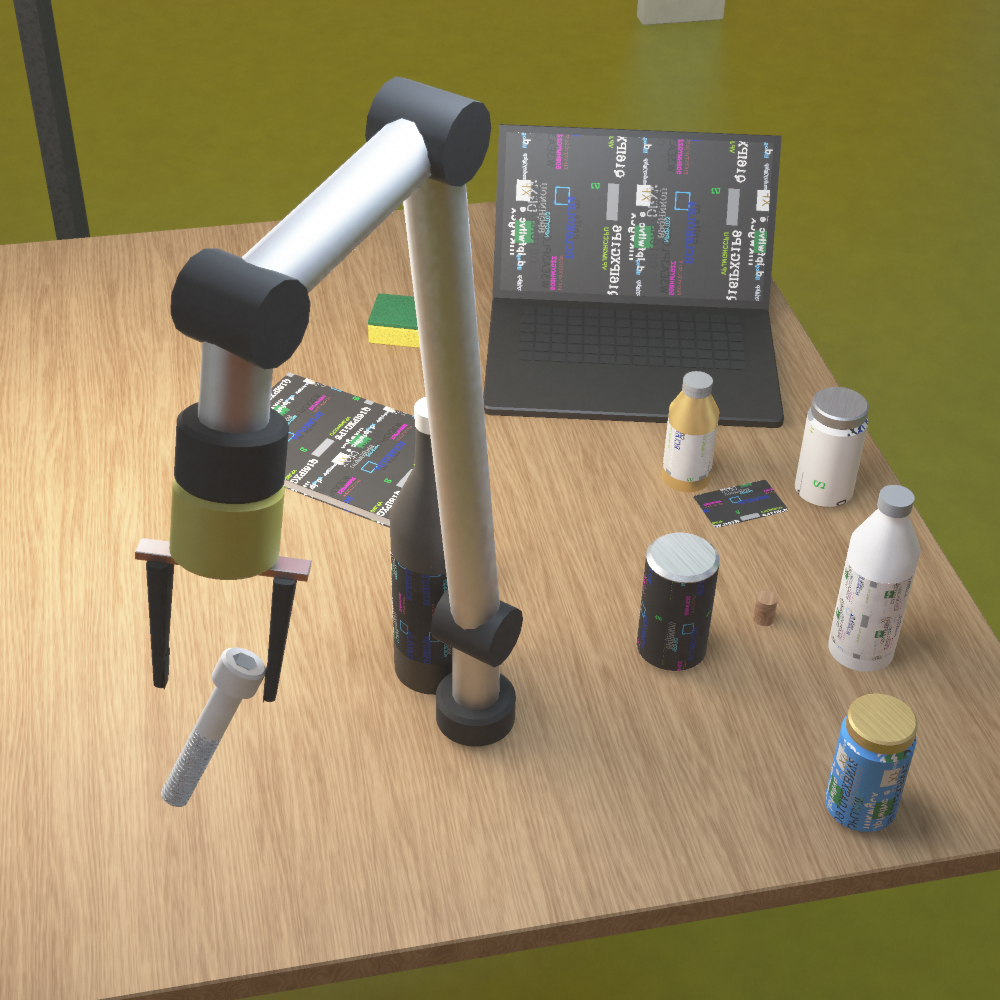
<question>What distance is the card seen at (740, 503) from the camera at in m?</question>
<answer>Somewhere near 1.68 m.</answer>
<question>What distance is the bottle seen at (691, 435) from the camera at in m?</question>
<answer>Somewhere near 1.65 m.</answer>
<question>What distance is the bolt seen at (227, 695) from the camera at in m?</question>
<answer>Somewhere near 1.03 m.</answer>
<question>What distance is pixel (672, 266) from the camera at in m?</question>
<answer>Somewhere near 1.94 m.</answer>
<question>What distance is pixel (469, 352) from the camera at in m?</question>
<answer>Somewhere near 1.12 m.</answer>
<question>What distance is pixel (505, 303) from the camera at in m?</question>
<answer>Somewhere near 1.94 m.</answer>
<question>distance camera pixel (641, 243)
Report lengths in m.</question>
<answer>1.93 m from the camera.</answer>
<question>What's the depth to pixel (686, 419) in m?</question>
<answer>Its depth is about 1.64 m.</answer>
